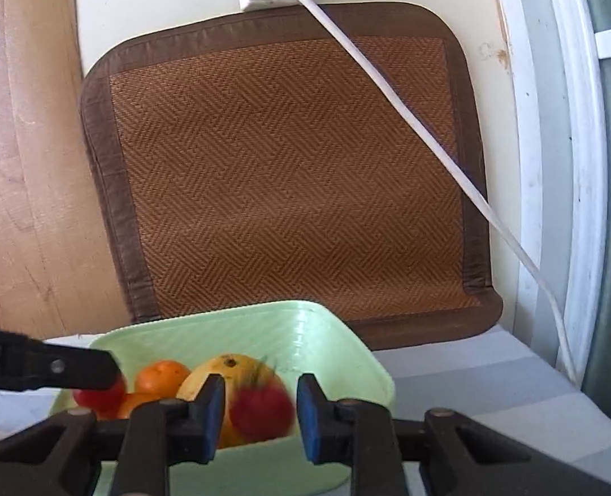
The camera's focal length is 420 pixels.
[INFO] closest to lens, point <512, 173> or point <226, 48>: point <226, 48>
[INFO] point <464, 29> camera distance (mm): 388
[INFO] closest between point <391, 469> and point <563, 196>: point <391, 469>
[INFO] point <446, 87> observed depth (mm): 386
